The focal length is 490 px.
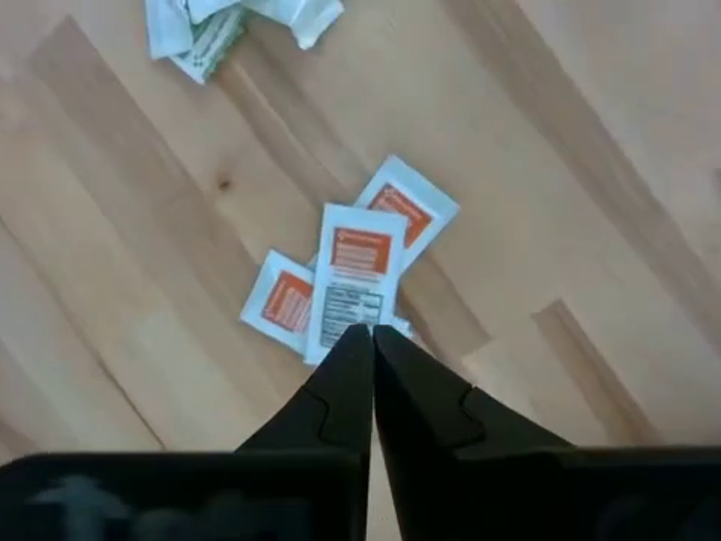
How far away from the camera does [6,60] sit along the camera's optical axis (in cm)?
19.7

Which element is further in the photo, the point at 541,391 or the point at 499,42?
the point at 541,391

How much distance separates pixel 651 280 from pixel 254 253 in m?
0.145

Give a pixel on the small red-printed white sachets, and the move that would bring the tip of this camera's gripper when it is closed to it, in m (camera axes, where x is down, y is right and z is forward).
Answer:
(352, 271), offset (-0.018, -0.008, 0.080)

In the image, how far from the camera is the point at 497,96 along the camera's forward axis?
0.169m

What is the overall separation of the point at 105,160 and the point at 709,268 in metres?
0.230

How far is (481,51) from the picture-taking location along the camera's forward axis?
0.167 m

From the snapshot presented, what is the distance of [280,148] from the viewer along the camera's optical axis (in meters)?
0.186

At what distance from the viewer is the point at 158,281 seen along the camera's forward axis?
207 mm

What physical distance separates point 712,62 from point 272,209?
0.505ft

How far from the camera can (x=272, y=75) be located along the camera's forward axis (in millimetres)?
180

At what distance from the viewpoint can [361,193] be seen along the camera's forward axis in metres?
0.184

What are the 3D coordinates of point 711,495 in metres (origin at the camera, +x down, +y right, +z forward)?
(0.017, 0.026, 0.038)

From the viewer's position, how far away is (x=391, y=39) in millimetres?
171

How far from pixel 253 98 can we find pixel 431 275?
0.312 ft

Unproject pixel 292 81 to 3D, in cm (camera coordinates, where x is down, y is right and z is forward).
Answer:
(-7.0, -2.5, 18.0)

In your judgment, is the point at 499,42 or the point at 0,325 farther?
the point at 0,325

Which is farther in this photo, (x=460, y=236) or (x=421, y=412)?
(x=460, y=236)
